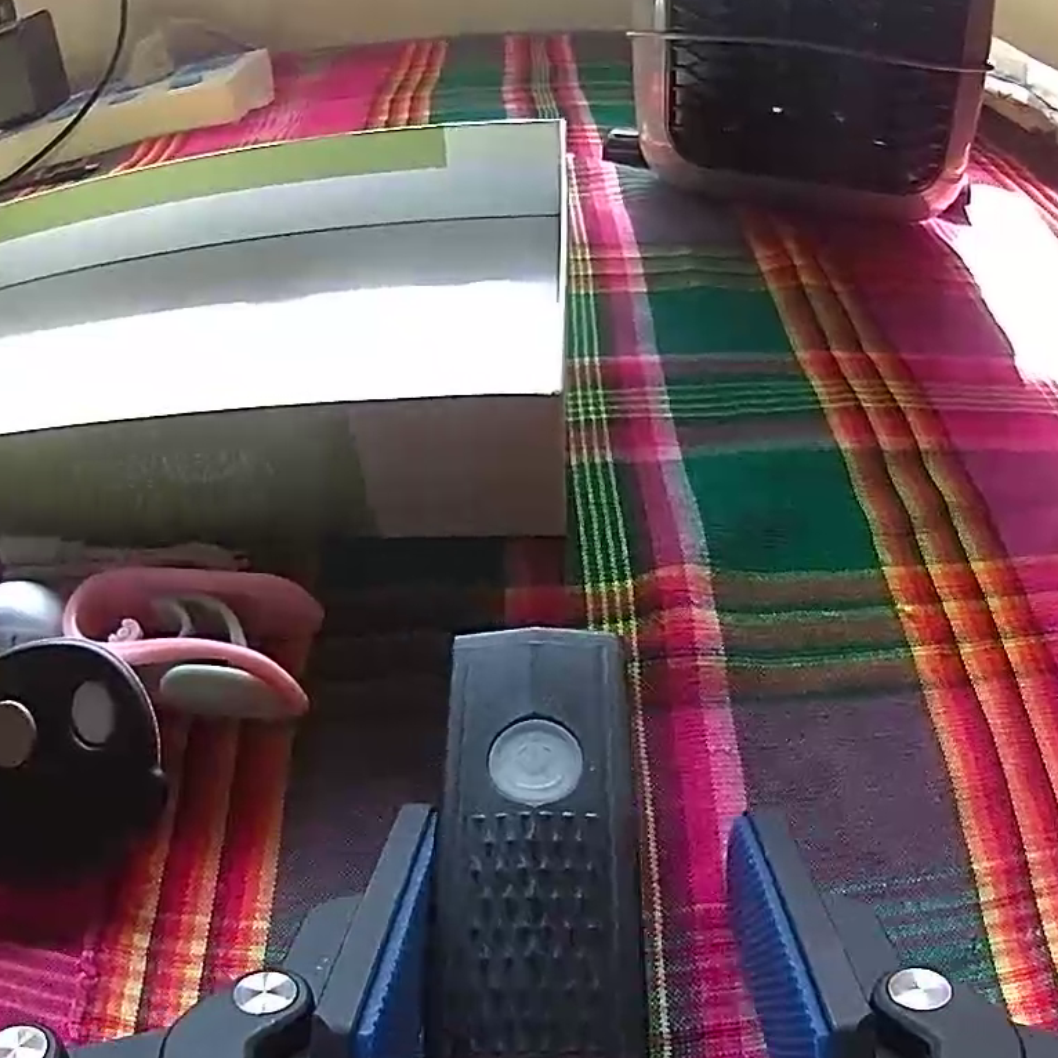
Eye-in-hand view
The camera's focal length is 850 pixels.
What width must the gripper clear to close on the round button?
Answer: approximately 12 mm
How long would a straight line from the round button at (537, 760) to the small fan heater at (816, 36) be?
Answer: approximately 233 mm
Which is further off, the round button or the small fan heater?
Answer: the small fan heater
